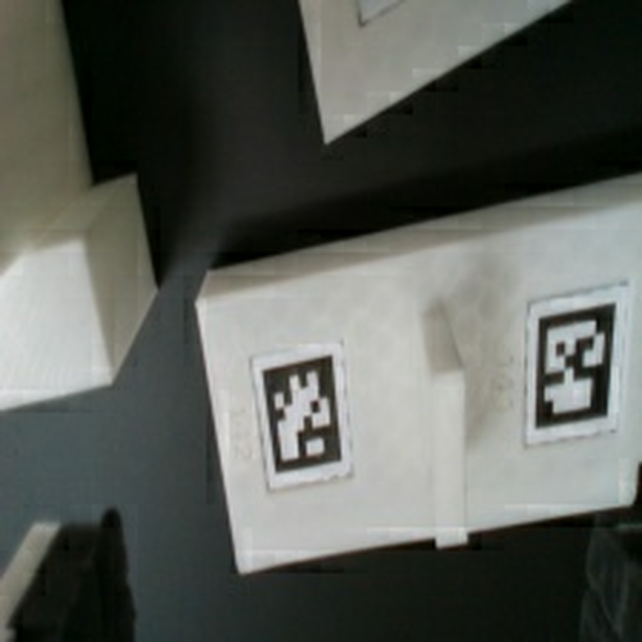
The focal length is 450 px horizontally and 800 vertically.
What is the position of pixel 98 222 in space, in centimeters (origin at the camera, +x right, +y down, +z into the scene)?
(-5.3, -1.2, 10.7)

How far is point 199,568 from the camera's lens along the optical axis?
0.160 meters

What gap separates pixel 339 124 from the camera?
0.362 ft

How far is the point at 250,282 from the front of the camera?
0.410ft

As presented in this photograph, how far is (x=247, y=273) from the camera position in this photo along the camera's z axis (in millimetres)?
128

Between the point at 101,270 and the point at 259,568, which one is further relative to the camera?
the point at 259,568

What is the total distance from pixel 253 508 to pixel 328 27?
0.082 m

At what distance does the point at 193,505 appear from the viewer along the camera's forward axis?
0.153 m

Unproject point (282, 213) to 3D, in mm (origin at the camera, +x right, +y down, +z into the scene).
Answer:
(-12, -16, 129)

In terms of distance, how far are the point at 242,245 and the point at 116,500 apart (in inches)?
2.71

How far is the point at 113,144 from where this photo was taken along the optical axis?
0.125 metres

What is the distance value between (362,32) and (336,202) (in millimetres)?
30

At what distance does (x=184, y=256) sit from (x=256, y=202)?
0.023 metres

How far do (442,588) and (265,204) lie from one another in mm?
98

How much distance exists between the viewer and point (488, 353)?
126mm

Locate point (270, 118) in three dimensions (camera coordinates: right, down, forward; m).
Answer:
(-0.015, -0.030, 0.123)

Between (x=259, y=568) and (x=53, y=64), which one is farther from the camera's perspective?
(x=259, y=568)

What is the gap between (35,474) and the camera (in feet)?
0.492

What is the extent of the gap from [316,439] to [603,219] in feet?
0.272

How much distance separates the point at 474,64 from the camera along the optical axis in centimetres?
11.8
